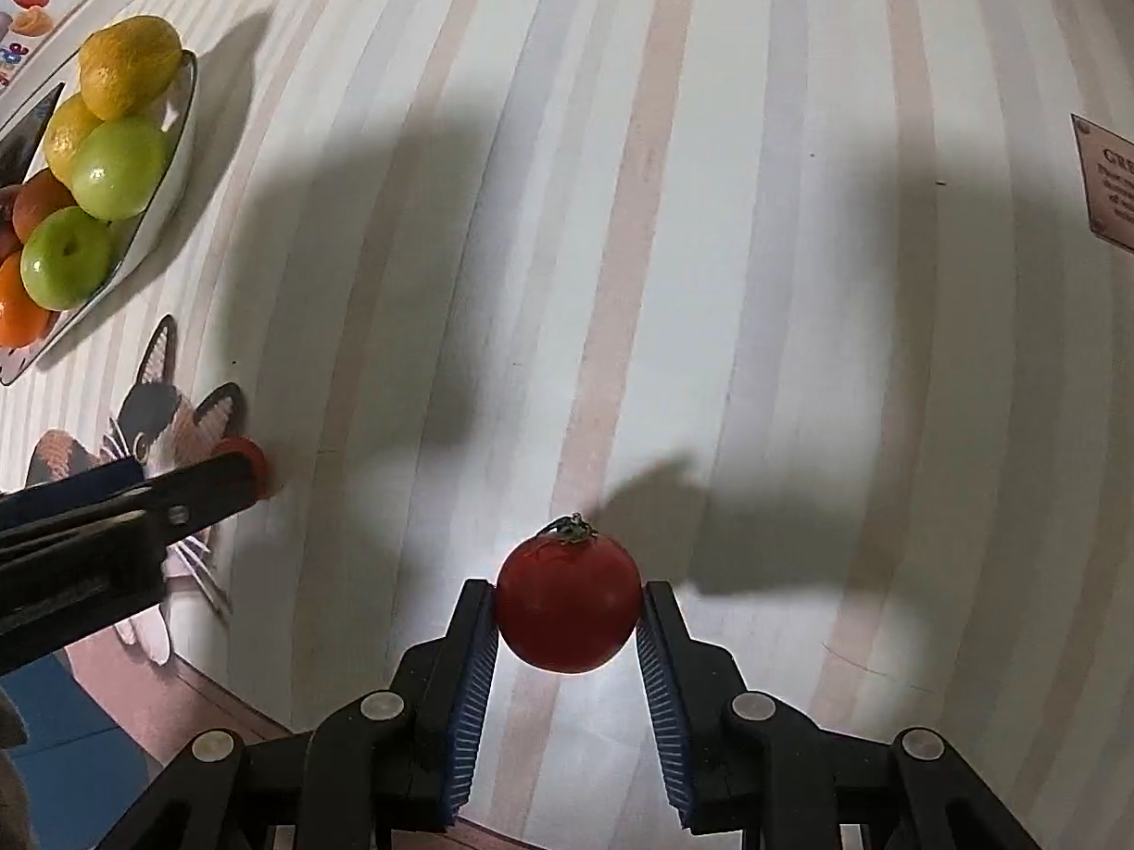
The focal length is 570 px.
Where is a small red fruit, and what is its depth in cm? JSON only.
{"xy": [566, 601], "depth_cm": 11.0}
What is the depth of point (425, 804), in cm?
6.2
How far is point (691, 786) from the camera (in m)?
0.065
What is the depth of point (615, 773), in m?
0.155
